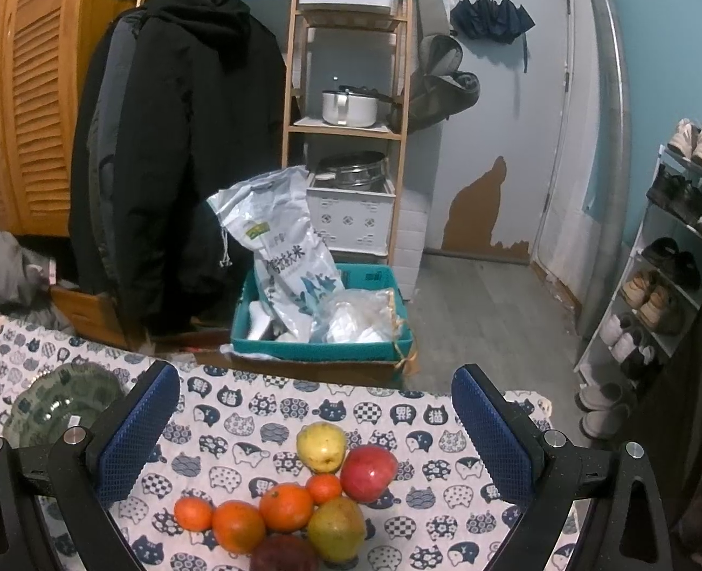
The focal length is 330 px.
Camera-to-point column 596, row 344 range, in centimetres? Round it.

roughly 98 cm

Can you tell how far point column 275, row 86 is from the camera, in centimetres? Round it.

roughly 79 cm

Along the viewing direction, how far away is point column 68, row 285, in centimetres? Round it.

roughly 85 cm

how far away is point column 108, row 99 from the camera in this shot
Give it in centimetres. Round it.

roughly 48 cm

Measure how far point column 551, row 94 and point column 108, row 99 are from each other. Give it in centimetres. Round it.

roughly 185 cm

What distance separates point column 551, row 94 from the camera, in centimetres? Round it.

roughly 128 cm

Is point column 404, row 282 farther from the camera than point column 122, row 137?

yep

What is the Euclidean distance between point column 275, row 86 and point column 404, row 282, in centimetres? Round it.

roughly 87 cm

